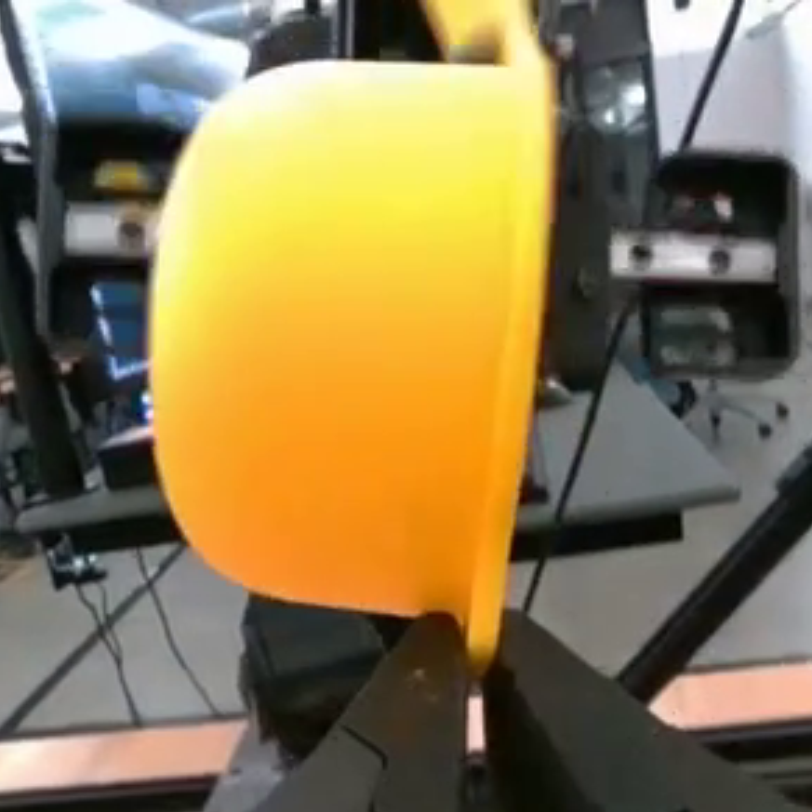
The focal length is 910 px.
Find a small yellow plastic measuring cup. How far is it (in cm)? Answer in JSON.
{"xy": [355, 238], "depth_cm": 9.7}
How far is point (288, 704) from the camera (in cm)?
55.3
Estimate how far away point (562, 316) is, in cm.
20.2
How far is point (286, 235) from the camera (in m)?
0.098
